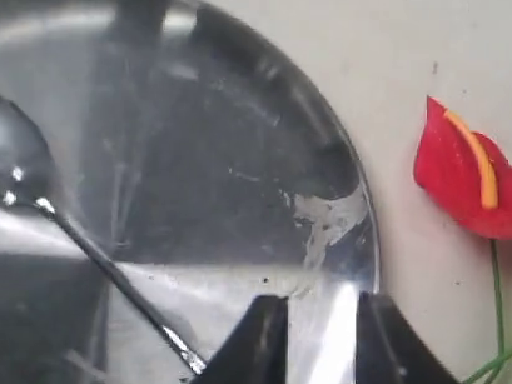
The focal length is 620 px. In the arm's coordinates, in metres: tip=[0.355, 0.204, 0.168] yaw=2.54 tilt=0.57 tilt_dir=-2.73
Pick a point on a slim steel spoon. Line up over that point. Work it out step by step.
Slim steel spoon: pixel (54, 215)
Where the gripper would land: (192, 282)
Gap right in the image ≈ -0.061 m
Gap up in the image ≈ 0.031 m
Image right, in the arm's axes = (cos(yaw), sin(yaw)) = (cos(2.54), sin(2.54)) = (-0.824, 0.566)
Image up, in the arm's axes = (-sin(yaw), cos(yaw)) = (-0.566, -0.824)
Move = gap right * image right + gap up * image up = -0.061 * (-0.824, 0.566) + 0.031 * (-0.566, -0.824) = (0.033, -0.060) m
Target = tip + move = (0.355, 0.204) + (0.033, -0.060) = (0.388, 0.144) m
Distance to move = sqrt(0.033^2 + (-0.060)^2) = 0.068 m
Already lined up (within 0.02 m)? 0.068 >= 0.02, so no
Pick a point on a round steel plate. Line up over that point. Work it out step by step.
Round steel plate: pixel (205, 88)
Where the gripper would land: (192, 282)
Gap right in the image ≈ 0.003 m
Gap up in the image ≈ 0.095 m
Image right, in the arm's axes = (cos(yaw), sin(yaw)) = (cos(2.54), sin(2.54)) = (-0.824, 0.566)
Image up, in the arm's axes = (-sin(yaw), cos(yaw)) = (-0.566, -0.824)
Move = gap right * image right + gap up * image up = 0.003 * (-0.824, 0.566) + 0.095 * (-0.566, -0.824) = (-0.056, -0.077) m
Target = tip + move = (0.355, 0.204) + (-0.056, -0.077) = (0.299, 0.127) m
Distance to move = sqrt((-0.056)^2 + (-0.077)^2) = 0.095 m
Already lined up (within 0.02 m)? 0.095 >= 0.02, so no
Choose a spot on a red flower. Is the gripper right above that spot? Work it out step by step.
Red flower: pixel (486, 168)
Where the gripper would land: (192, 282)
Gap right in the image ≈ 0.153 m
Gap up in the image ≈ 0.062 m
Image right, in the arm's axes = (cos(yaw), sin(yaw)) = (cos(2.54), sin(2.54)) = (-0.824, 0.566)
Image up, in the arm's axes = (-sin(yaw), cos(yaw)) = (-0.566, -0.824)
Move = gap right * image right + gap up * image up = 0.153 * (-0.824, 0.566) + 0.062 * (-0.566, -0.824) = (-0.161, 0.036) m
Target = tip + move = (0.355, 0.204) + (-0.161, 0.036) = (0.194, 0.240) m
Distance to move = sqrt((-0.161)^2 + 0.036^2) = 0.165 m
Lined up (within 0.02 m)? 0.165 >= 0.02, so no
